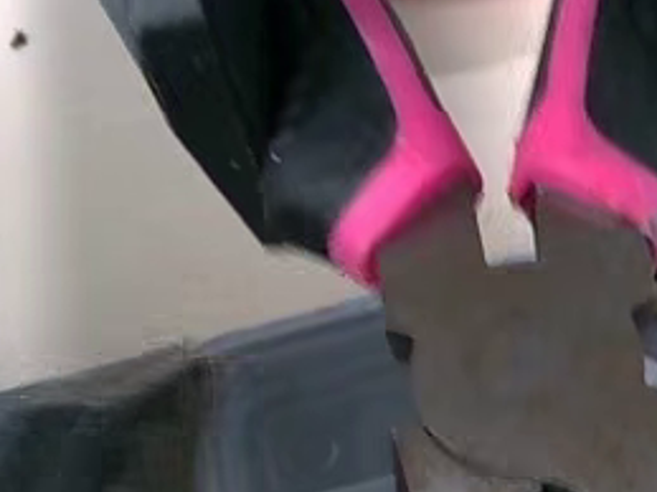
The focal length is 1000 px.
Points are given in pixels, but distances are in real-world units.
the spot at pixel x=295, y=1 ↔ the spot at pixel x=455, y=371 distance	5 centimeters
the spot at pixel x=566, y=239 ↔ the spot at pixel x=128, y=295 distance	14 centimeters
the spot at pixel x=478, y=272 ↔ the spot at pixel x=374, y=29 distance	3 centimeters
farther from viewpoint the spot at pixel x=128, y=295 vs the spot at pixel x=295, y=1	the spot at pixel x=128, y=295
